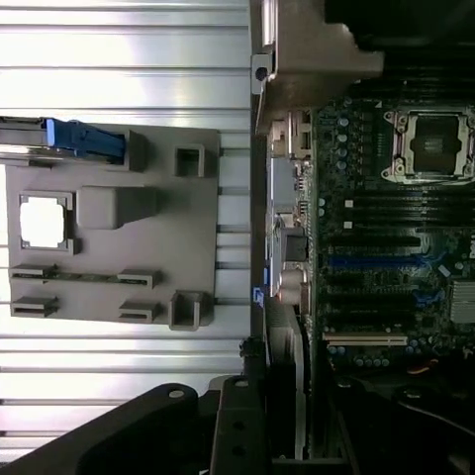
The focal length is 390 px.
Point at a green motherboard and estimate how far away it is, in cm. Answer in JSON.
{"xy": [438, 198], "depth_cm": 39.0}
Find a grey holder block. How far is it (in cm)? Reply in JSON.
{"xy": [104, 207], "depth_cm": 26.5}
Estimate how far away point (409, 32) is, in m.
0.345
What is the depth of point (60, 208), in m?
0.389
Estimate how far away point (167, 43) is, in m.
0.385
